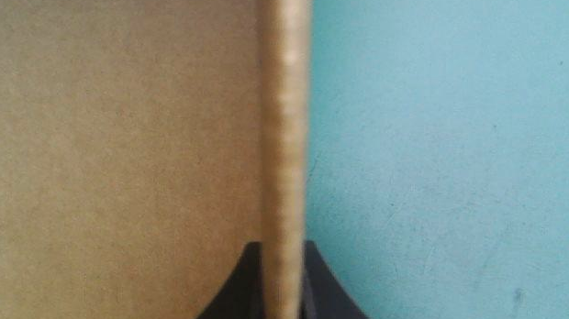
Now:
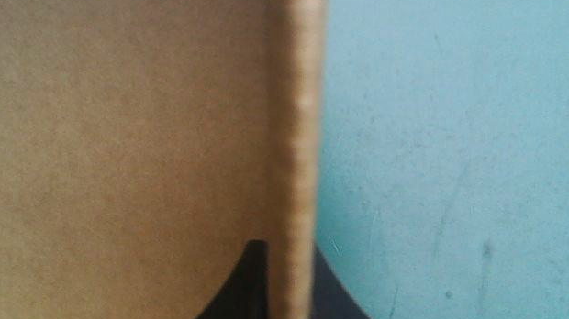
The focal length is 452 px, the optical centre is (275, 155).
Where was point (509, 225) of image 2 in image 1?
[539, 279]
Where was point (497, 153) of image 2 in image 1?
[535, 221]
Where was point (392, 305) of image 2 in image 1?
out of view
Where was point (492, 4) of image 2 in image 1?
[541, 109]
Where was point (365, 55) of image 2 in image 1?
[436, 132]
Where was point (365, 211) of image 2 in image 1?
[421, 247]
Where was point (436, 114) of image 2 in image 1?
[487, 183]
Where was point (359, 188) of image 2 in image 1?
[418, 228]
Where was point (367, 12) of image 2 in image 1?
[442, 102]
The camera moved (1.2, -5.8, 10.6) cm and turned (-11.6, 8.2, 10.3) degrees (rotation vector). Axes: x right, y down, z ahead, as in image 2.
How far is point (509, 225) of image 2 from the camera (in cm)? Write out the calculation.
Same point in image 1: (539, 279)
Lens distortion: small
Corrected for the turn = (539, 279) rotated by (11.6, -8.2, -10.3) degrees = (462, 141)
Parallax in y = 141 - 225 = -84 px
Pixels from centre = 141 - 155 = -14 px
Depth = (focal length * move down - pixels from centre * move ahead) / parallax = (452 * (-5.8) - (-14) * 10.6) / (-84) = (-2621.6 - (-148.4)) / (-84) = -2473.2 / (-84) = 29.4 cm
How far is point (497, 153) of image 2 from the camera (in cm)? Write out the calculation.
Same point in image 1: (535, 221)
Lens distortion: small
Corrected for the turn = (535, 221) rotated by (11.6, -8.2, -10.3) degrees = (454, 89)
Parallax in y = 89 - 153 = -64 px
Pixels from centre = 89 - 155 = -66 px
Depth = (focal length * move down - pixels from centre * move ahead) / parallax = (452 * (-5.8) - (-66) * 10.6) / (-64) = (-2621.6 - (-699.6)) / (-64) = -1922 / (-64) = 30.0 cm
